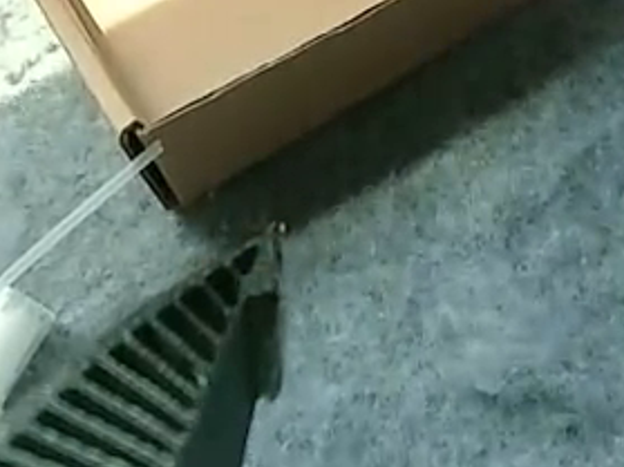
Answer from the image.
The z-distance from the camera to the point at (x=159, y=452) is 10 cm.
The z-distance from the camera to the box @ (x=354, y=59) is 24 cm.
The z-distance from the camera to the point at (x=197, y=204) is 26 cm.
